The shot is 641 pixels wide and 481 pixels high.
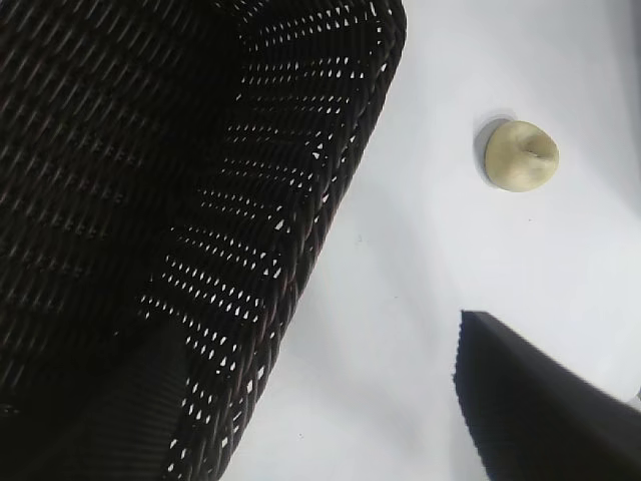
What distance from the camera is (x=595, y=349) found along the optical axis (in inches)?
22.83

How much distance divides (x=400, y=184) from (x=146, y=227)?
18.9cm

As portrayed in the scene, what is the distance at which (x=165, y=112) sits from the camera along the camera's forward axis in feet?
0.93

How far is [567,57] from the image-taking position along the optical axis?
480mm

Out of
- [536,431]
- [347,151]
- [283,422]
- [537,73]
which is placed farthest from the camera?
[537,73]

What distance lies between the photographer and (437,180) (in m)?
0.41

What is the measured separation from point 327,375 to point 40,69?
257mm

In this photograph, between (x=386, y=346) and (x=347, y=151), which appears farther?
(x=386, y=346)

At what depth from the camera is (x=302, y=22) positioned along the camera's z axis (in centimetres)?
30.1

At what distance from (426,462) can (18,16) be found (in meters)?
0.42

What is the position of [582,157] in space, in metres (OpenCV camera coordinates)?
(0.253, -0.069, 0.516)

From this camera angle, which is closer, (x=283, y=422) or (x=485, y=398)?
(x=485, y=398)

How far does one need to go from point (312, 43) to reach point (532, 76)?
0.796ft

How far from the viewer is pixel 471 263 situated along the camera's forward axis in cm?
44.5

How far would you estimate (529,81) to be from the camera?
45.1 cm

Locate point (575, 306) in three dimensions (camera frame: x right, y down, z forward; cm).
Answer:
(26.0, 8.3, 54.6)

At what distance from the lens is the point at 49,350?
0.849ft

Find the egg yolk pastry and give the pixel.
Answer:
(520,154)
